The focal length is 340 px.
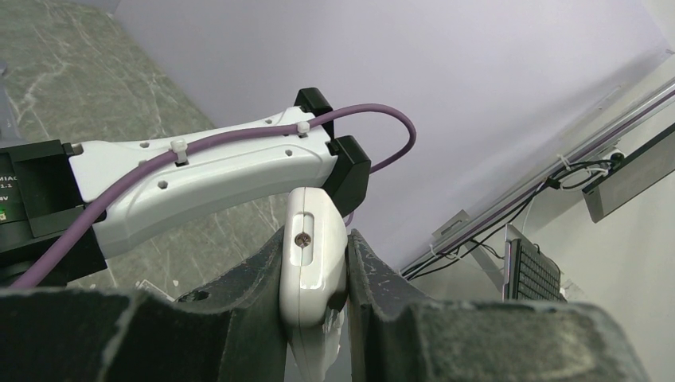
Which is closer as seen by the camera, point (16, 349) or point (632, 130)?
point (16, 349)

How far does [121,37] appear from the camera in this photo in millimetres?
821

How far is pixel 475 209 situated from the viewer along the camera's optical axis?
2.846ft

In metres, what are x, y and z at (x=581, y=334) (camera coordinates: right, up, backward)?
(0.023, -0.013, -0.032)

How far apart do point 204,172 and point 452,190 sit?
733 mm

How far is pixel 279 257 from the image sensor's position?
10.8 cm

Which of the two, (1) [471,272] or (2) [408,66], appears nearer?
(2) [408,66]

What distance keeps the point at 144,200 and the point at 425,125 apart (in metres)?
0.71

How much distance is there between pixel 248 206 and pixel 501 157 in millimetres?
601

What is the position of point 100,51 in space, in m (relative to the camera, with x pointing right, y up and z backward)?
(-0.505, 0.304, -0.727)

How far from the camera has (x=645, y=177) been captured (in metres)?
0.69

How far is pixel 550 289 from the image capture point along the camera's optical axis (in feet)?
2.57

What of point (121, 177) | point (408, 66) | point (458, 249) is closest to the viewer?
point (121, 177)

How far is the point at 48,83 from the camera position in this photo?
1.861 feet

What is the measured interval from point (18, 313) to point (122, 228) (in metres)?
0.20

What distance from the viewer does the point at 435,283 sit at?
3.465ft

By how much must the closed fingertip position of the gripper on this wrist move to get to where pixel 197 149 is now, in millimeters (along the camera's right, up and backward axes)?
(-90, 48, -87)

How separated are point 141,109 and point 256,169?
0.58 m

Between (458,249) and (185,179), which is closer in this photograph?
(185,179)

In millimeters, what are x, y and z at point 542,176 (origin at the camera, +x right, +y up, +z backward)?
(461, 38, -763)

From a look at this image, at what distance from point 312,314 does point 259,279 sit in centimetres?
2.2

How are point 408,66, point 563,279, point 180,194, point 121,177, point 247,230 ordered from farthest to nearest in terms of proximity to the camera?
point 563,279, point 408,66, point 247,230, point 180,194, point 121,177

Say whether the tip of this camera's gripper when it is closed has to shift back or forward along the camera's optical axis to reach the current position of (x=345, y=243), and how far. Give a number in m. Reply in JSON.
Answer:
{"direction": "back", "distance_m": 0.034}

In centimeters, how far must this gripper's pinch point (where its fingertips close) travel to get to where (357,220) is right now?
78.5

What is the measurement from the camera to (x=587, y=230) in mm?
960

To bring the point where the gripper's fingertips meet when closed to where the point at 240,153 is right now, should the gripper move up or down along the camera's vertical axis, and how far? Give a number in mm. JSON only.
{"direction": "up", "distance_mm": 46}

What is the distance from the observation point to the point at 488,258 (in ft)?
2.84
